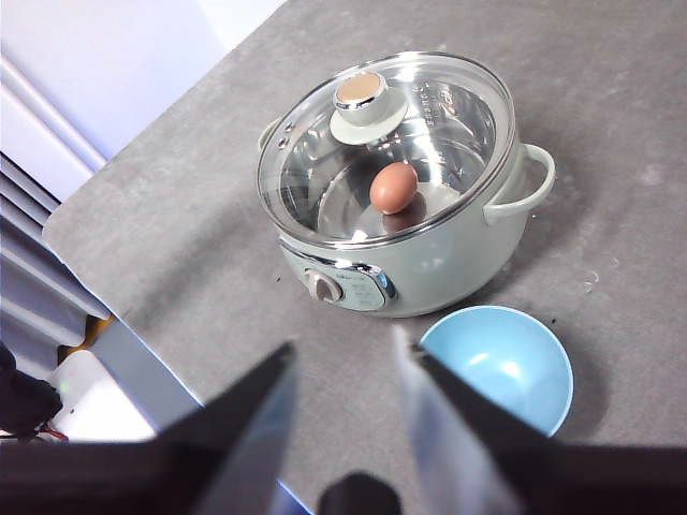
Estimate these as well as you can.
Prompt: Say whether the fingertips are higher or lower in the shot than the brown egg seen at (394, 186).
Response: The fingertips are lower in the shot.

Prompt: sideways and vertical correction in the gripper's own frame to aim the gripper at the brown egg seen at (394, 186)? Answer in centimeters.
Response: Move 4.2 centimeters to the right and 3.5 centimeters down.

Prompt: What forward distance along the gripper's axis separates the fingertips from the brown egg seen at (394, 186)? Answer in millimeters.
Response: Roughly 348 millimeters ahead of the tips.

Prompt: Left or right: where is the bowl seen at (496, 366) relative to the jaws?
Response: Right!

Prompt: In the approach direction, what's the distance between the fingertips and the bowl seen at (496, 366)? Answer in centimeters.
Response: Looks like 23.7 centimeters.

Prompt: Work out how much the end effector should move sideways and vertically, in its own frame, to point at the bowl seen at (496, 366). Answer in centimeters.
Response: Aligning the claw with the bowl seen at (496, 366) in the gripper's own frame takes 12.4 centimeters to the right and 16.6 centimeters down.

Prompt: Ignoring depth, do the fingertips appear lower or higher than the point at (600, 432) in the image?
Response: The fingertips are higher in the image.

